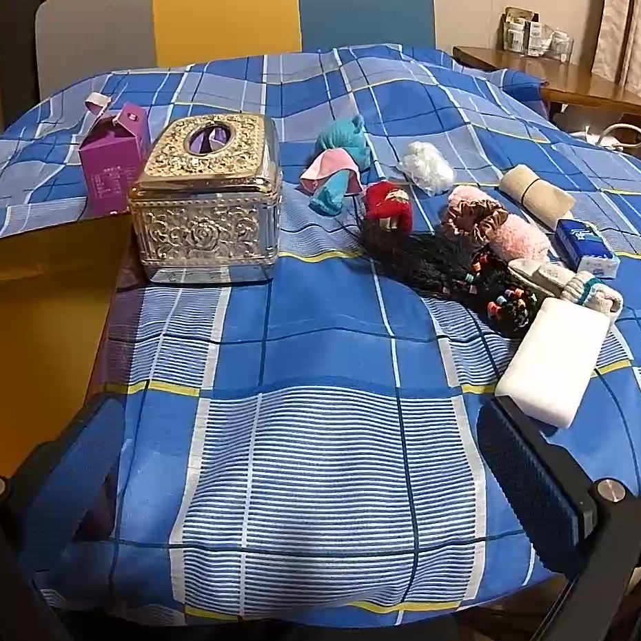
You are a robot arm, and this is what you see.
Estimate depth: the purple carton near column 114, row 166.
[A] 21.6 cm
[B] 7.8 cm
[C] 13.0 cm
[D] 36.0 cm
D
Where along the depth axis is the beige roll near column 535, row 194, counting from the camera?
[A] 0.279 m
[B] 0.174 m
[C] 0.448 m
C
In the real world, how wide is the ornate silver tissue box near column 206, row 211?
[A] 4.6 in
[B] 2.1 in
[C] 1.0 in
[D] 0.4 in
A
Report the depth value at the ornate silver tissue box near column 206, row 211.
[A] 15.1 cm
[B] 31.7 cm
B
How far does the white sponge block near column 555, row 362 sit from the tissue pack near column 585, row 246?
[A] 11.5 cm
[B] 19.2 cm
B
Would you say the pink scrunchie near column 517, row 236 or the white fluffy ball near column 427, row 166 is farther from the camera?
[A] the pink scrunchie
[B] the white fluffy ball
B
